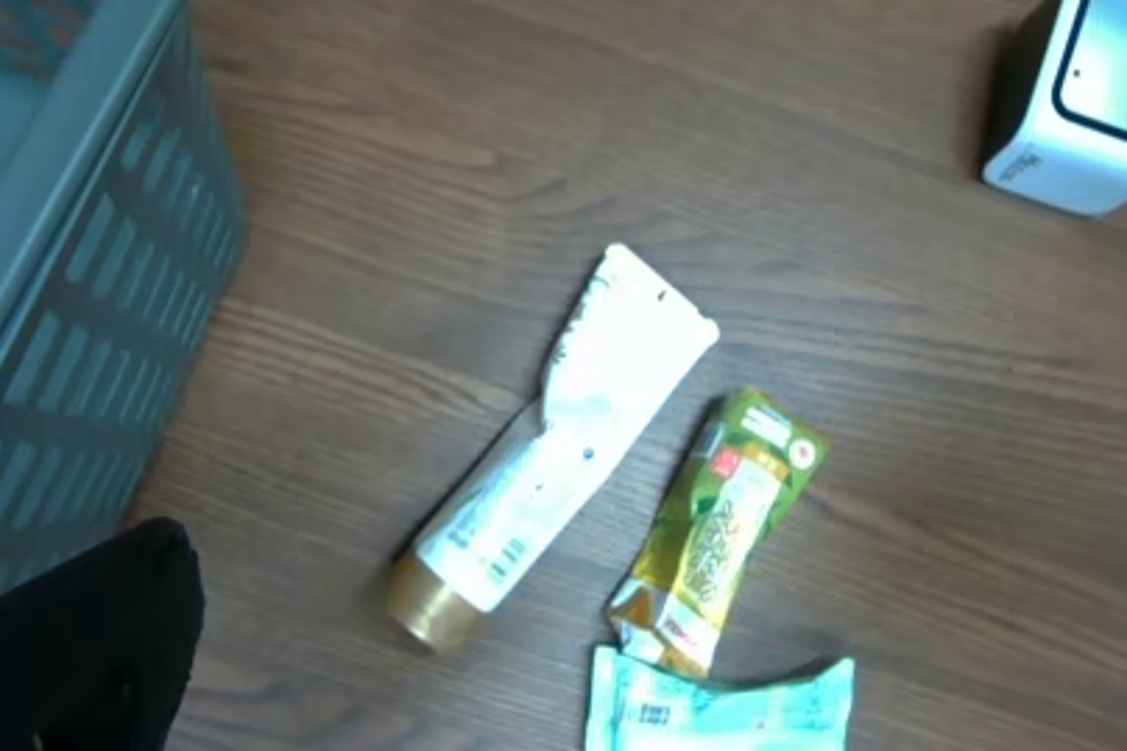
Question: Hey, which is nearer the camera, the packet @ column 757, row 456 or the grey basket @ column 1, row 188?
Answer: The nearer one is the grey basket.

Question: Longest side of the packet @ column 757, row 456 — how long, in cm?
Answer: Estimated 13.5 cm.

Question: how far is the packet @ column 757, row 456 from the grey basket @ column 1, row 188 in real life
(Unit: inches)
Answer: Approximately 13.2 in.

